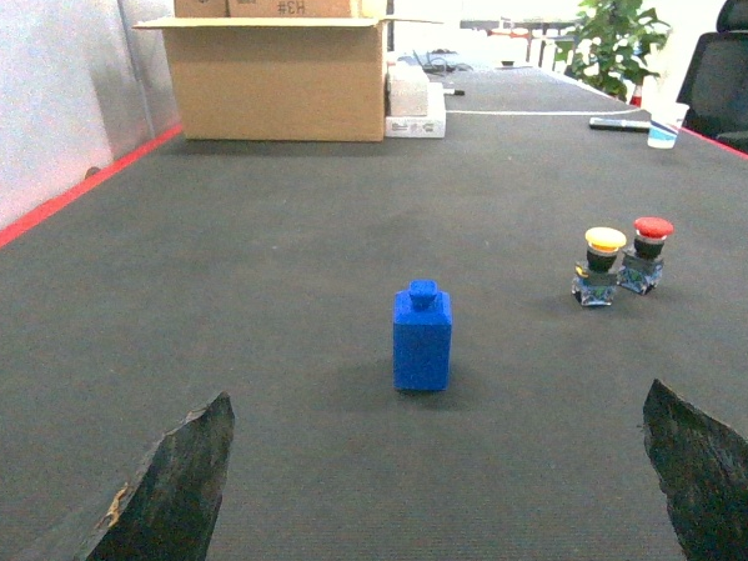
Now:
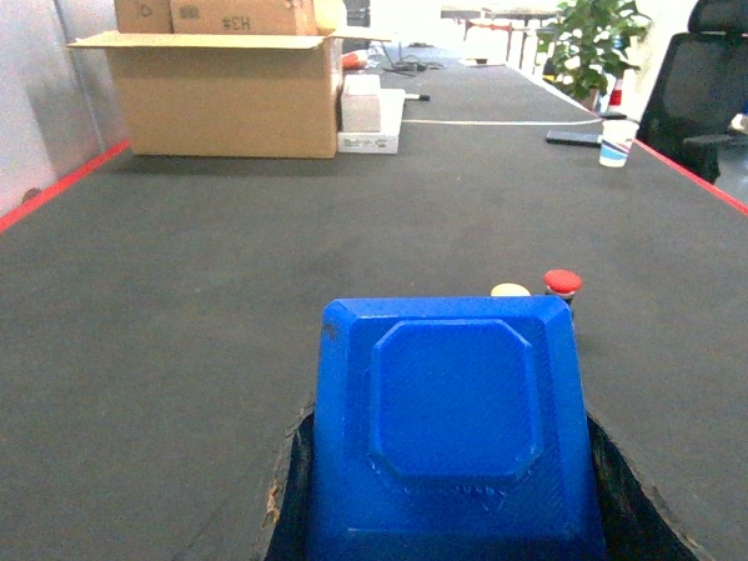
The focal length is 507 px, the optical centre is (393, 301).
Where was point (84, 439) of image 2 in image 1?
[190, 370]
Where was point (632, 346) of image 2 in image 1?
[721, 295]
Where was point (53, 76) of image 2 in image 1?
[112, 62]
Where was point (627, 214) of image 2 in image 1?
[686, 187]
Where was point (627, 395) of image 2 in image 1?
[728, 335]
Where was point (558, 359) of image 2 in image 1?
moved
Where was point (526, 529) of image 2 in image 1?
moved
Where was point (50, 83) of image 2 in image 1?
[110, 69]
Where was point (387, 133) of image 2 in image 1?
[434, 117]
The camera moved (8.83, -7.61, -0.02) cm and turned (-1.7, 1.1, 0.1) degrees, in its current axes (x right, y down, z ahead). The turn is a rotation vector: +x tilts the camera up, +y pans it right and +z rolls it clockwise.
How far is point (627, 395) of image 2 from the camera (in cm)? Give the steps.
Match in image 1: (728, 335)
Lens distortion: small
With the camera's turn undone = (728, 335) rotated by (1.7, -1.1, -0.1) degrees = (714, 319)
Shift in x = 714 - 627 = 87 px
Pixels from centre = 714 - 393 = 321 px
Depth = (focal length × move right - pixels from centre × move ahead) / shift = (507 × 8.83 - 321 × (-0.02)) / 87 = (4476.81 - (-6.42)) / 87 = 4483.23 / 87 = 51.5 cm
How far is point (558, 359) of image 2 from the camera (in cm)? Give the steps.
Match in image 1: it moved, so can't triangulate
Depth ≈ 8.2 cm
